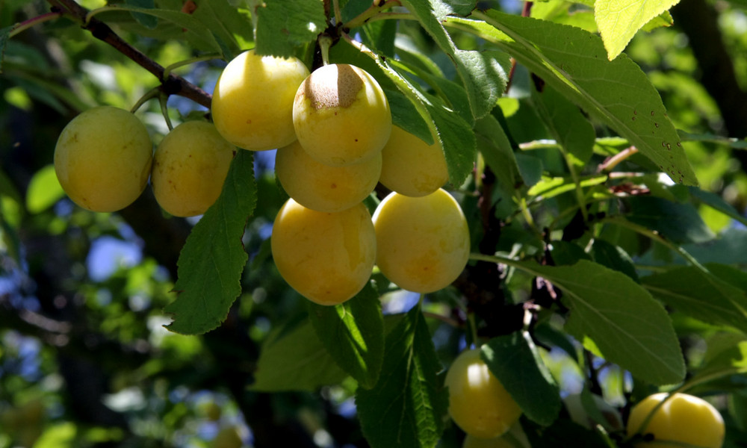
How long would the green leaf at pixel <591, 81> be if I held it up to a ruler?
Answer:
3.0 in
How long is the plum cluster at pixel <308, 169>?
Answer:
4.6 in
